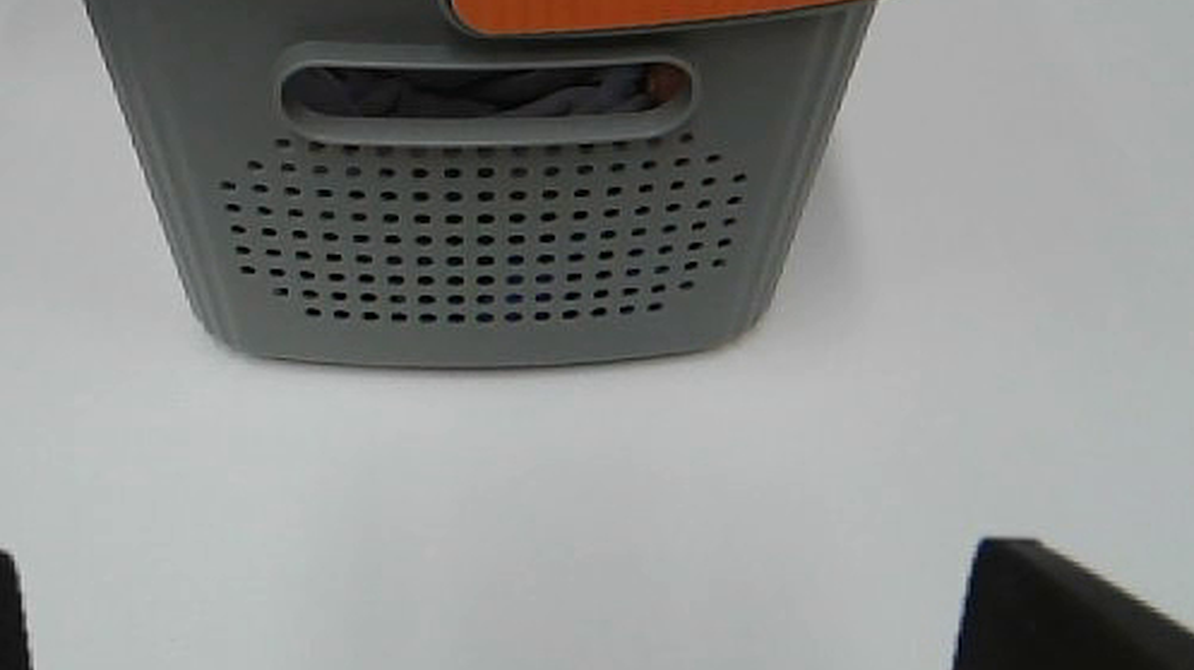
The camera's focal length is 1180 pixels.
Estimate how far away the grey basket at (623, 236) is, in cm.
38.2
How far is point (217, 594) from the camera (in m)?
0.39
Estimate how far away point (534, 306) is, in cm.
41.2
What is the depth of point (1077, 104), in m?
0.56
